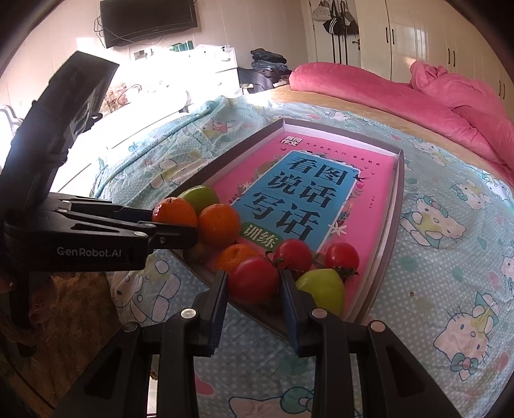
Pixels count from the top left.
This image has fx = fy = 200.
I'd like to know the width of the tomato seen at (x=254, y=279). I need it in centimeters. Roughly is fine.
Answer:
3
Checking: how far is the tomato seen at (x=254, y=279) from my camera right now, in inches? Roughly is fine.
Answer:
4
